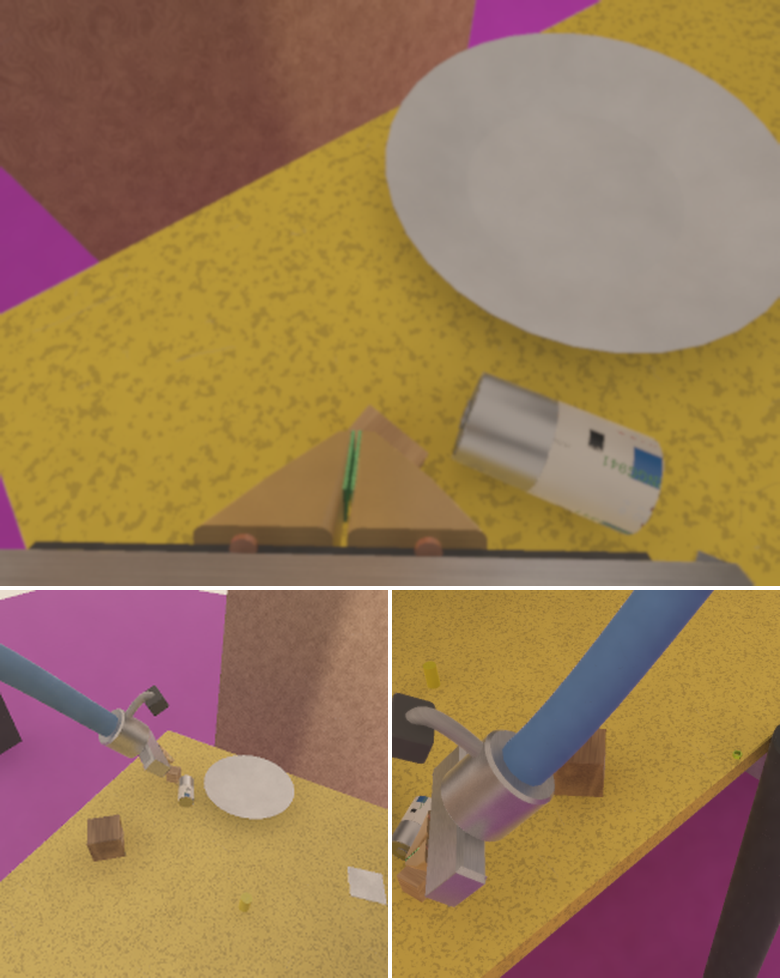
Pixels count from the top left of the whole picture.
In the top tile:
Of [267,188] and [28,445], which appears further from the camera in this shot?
[267,188]

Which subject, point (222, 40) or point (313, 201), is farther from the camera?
point (222, 40)

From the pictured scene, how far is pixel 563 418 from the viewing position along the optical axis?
15.6cm

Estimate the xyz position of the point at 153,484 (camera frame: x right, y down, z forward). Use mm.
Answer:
(-87, 70, 176)

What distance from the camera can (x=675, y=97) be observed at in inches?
9.85

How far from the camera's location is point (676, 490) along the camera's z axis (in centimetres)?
17.6

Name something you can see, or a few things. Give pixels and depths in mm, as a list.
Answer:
- plate (590, 191): 236 mm
- battery (560, 453): 151 mm

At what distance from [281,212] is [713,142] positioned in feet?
0.716

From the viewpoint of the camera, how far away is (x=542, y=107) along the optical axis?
26.1cm

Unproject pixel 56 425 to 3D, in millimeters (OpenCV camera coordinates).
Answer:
(-130, 51, 185)

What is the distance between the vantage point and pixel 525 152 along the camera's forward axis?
0.812 ft

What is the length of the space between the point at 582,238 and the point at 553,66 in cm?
10.7

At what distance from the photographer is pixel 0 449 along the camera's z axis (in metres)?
0.181

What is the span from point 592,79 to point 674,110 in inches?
1.76

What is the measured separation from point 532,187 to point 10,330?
24.5 cm

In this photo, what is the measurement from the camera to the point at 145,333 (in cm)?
20.3

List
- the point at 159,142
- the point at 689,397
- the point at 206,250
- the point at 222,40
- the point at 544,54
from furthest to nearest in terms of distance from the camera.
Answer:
1. the point at 159,142
2. the point at 222,40
3. the point at 544,54
4. the point at 206,250
5. the point at 689,397

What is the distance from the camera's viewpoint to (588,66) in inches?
10.29
